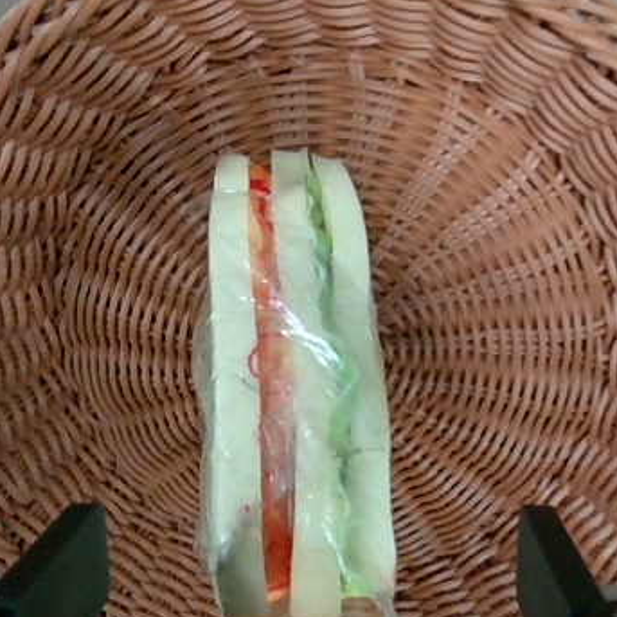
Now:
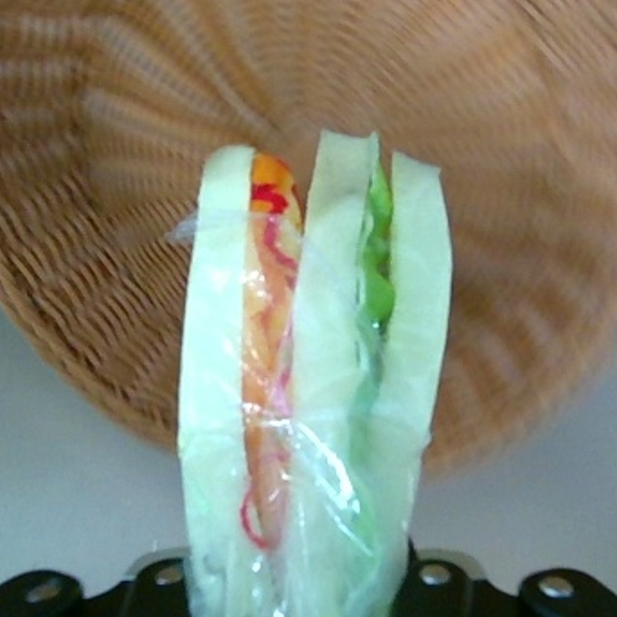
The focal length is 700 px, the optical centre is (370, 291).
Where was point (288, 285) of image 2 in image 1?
moved
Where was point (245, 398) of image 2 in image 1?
moved
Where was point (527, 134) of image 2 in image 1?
[570, 305]
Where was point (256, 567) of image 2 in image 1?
moved
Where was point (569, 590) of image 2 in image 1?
on the gripper
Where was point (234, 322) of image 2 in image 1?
moved
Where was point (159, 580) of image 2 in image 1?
on the gripper
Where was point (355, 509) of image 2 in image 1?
moved
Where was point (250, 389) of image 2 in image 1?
moved
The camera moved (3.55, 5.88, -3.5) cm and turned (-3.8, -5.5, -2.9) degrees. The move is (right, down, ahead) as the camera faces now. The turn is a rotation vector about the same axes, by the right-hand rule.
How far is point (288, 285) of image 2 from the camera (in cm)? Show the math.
In image 1: it moved, so can't triangulate
Depth ~ 12.5 cm
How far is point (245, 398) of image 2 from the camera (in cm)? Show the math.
In image 1: it moved, so can't triangulate
Depth ~ 11.7 cm
